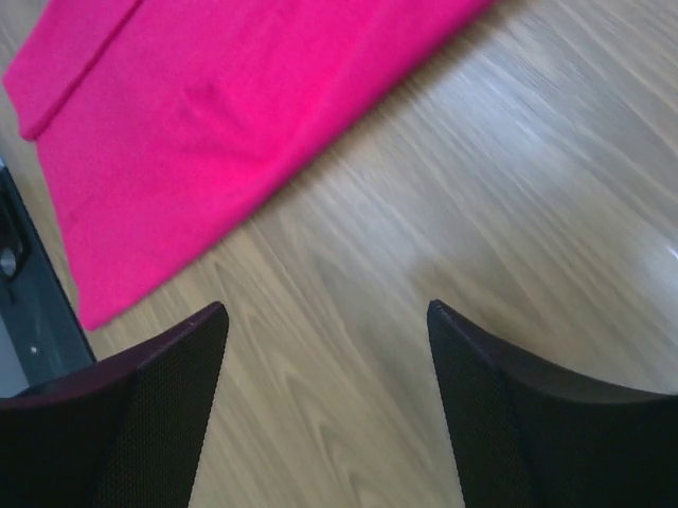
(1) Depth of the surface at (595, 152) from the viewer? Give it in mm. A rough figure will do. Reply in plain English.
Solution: The camera is 163 millimeters from the surface at (595, 152).
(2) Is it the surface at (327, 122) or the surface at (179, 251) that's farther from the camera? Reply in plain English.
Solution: The surface at (179, 251), by depth.
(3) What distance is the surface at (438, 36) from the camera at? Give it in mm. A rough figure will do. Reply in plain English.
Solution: Around 183 millimeters.
